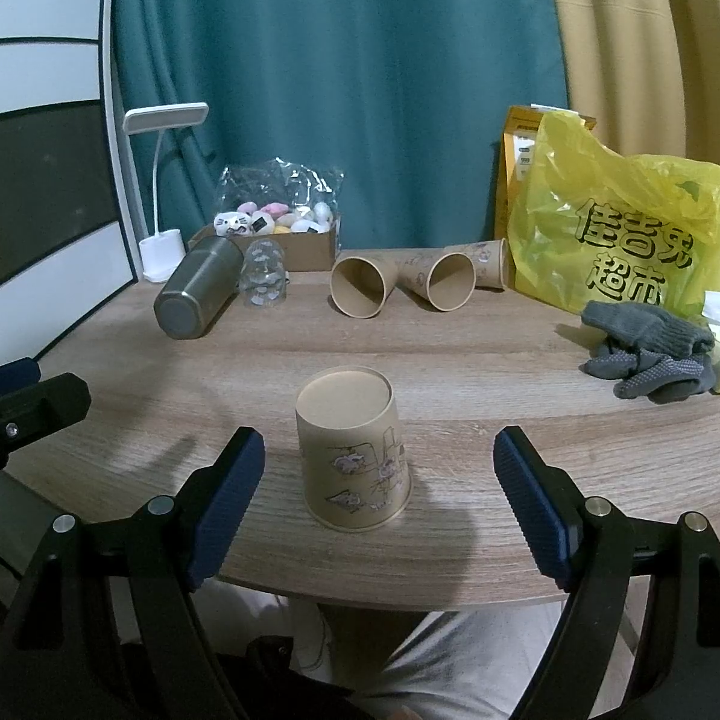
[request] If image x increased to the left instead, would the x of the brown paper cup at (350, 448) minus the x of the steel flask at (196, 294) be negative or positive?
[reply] Negative.
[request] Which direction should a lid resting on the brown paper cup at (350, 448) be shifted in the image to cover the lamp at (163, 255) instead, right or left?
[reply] Left.
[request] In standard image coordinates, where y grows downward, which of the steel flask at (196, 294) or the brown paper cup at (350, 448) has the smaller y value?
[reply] The steel flask.
